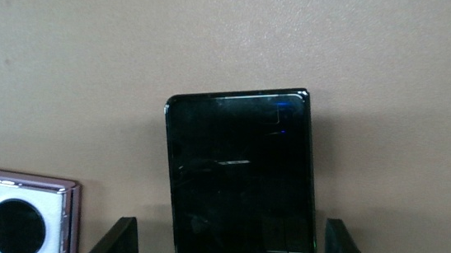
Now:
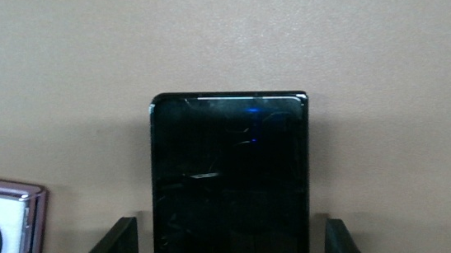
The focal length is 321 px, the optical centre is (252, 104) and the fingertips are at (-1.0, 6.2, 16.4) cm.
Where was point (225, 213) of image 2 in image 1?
[235, 204]
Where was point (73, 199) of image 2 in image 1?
[103, 193]
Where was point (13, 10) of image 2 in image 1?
[45, 26]
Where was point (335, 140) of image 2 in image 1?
[338, 133]
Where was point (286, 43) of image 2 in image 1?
[288, 43]
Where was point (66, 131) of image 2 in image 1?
[94, 132]
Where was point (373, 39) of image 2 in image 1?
[372, 35]
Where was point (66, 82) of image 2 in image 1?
[92, 88]
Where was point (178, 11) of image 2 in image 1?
[187, 18]
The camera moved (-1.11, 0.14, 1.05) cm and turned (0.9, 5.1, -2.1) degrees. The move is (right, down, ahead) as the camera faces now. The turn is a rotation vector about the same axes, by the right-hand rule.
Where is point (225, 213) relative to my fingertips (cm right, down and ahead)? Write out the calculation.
Same point in image 1: (235, 204)
Lens distortion: small
Without the rotation = (235, 204) rotated by (-0.9, -5.1, 2.1) degrees = (202, 209)
Shift in x = 202 - 225 = -23 px
Pixels from centre = 202 - 252 = -50 px
Depth = (focal length · move right - pixels from centre · move ahead) / shift = (321 · (-1.11) - (-50) · 1.05) / (-23) = (-356.31 - (-52.5)) / (-23) = -303.81 / (-23) = 13.2 cm
Right of the camera = (x - centre x) · depth / focal length = (225 - 252) · 13.2 / 321 = -1.1 cm
Down from the camera = (y - centre y) · depth / focal length = (213 - 104) · 13.2 / 321 = 4.5 cm
From the fingertips = (right, down, depth) - fingertips = (-1.1, 4.5, 13.2) - (-1.0, 6.2, 16.4) = (-0.1, -1.7, -3.2) cm
Would the fingertips close on that exact spot? no
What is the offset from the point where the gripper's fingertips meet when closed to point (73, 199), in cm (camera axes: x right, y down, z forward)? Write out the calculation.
Same point in image 1: (103, 193)
Lens distortion: small, but the shift is too small to rely on once the turn is undone
Estimated depth ≈ 15.6 cm
Right of the camera = (x - centre x) · depth / focal length = (73 - 252) · 15.6 / 321 = -8.7 cm
Down from the camera = (y - centre y) · depth / focal length = (199 - 104) · 15.6 / 321 = 4.6 cm
From the fingertips = (right, down, depth) - fingertips = (-8.7, 4.6, 15.6) - (-1.0, 6.2, 16.4) = (-7.7, -1.6, -0.8) cm
Would the fingertips close on that exact spot? no
